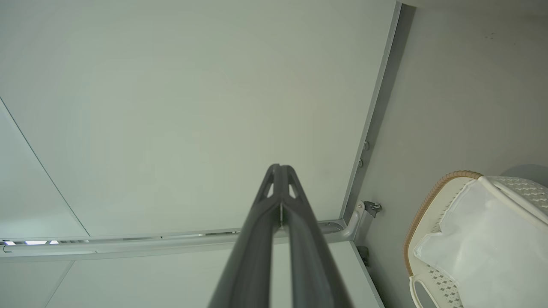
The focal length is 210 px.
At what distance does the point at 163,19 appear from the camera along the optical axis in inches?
21.76

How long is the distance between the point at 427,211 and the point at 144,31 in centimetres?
82.2

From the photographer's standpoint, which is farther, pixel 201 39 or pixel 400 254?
pixel 400 254

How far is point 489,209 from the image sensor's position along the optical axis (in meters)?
0.383

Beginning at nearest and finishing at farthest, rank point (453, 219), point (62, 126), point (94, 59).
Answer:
point (453, 219)
point (94, 59)
point (62, 126)

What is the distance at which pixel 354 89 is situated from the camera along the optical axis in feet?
2.293

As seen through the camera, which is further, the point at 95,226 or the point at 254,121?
the point at 95,226

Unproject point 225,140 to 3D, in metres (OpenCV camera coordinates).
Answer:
(-0.175, -0.045, 0.758)

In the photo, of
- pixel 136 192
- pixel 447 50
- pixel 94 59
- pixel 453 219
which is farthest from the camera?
pixel 136 192

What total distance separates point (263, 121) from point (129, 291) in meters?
0.745

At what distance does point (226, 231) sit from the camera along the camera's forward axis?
39.01 inches

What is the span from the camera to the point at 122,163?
75.3cm

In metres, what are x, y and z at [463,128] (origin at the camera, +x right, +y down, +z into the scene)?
(0.445, -0.059, 0.483)

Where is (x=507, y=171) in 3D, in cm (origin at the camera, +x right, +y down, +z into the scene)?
(45.7, 3.5, 39.0)

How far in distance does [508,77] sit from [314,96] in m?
0.450

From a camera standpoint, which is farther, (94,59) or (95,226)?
(95,226)

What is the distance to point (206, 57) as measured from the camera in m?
0.612

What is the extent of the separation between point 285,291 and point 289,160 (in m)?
0.468

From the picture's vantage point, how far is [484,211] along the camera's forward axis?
1.282ft

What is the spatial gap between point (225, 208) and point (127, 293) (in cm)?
43.8

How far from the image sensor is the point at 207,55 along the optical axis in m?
0.610

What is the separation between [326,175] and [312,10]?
59.0 cm

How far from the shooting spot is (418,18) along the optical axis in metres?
0.590
